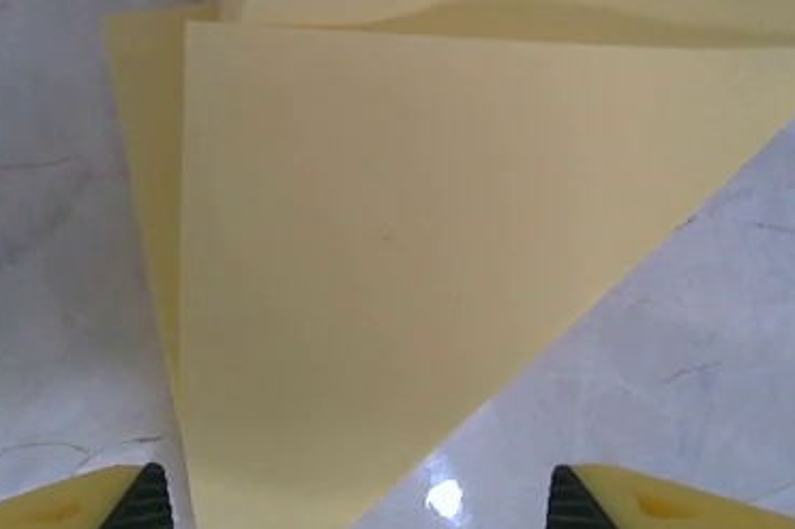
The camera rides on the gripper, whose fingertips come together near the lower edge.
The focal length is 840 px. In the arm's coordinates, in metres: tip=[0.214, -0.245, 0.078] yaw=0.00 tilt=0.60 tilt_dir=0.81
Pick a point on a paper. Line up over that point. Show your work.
Paper: pixel (526, 7)
Going straight down, the gripper lands at: (227, 401)
Gap right in the picture ≈ 0.043 m
Gap up in the picture ≈ 0.063 m
Picture right, in the arm's axes = (cos(yaw), sin(yaw)) = (cos(0.00), sin(0.00)) = (1.000, 0.000)
Picture up, in the arm's axes = (-sin(yaw), cos(yaw)) = (0.000, 1.000)
Move = gap right × picture right + gap up × picture up = 0.043 × (1.000, 0.000) + 0.063 × (0.000, 1.000) = (0.043, 0.063) m
Target = tip + move = (0.214, -0.245) + (0.043, 0.063) = (0.257, -0.182) m
Distance to move = √(0.043² + 0.063²) = 0.076 m
Lined up to begin with (within 0.02 m)? 0.076 ≥ 0.02, so no
